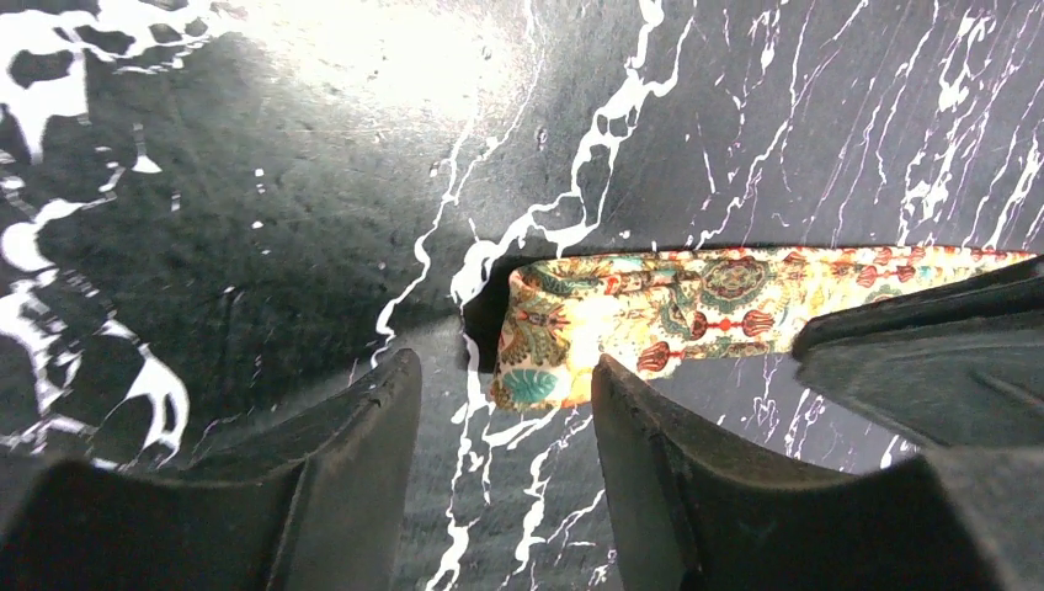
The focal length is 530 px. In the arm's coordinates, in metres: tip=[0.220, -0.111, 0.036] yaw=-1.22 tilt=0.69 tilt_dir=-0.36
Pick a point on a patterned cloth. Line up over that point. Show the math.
Patterned cloth: at (658, 308)
Spot straight below the gripper: (486, 348)
Offset right in the picture ≈ 0.059 m
Offset up in the picture ≈ 0.004 m
Picture right, in the arm's axes = (cos(yaw), sin(yaw)) = (cos(-1.22), sin(-1.22)) = (0.344, -0.939)
Picture up, in the arm's axes = (-sin(yaw), cos(yaw)) = (0.939, 0.344)
Move = offset right × picture right + offset up × picture up = 0.059 × (0.344, -0.939) + 0.004 × (0.939, 0.344) = (0.024, -0.054) m
Target = tip + move = (0.220, -0.111) + (0.024, -0.054) = (0.244, -0.165) m
Distance to move = √(0.024² + (-0.054)²) = 0.059 m
Lined up before moving (within 0.02 m)? 0.059 ≥ 0.02, so no
